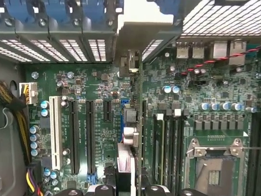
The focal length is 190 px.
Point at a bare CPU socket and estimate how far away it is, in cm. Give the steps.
Pixel: (213, 171)
Opposite edges: (185, 168), (243, 170)
Size in pixels = sqrt((243 - 185)**2 + (170 - 168)**2) = 58 px
True size ~ 7.6 cm
Depth = focal length * true size / size in pixels = 190 * 7.6 / 58 = 24.9 cm
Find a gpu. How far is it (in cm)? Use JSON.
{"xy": [126, 167], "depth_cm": 12.3}
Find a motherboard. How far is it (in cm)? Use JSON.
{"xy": [105, 82], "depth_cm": 22.6}
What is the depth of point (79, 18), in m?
0.111
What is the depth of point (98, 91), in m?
0.226
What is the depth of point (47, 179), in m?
0.226
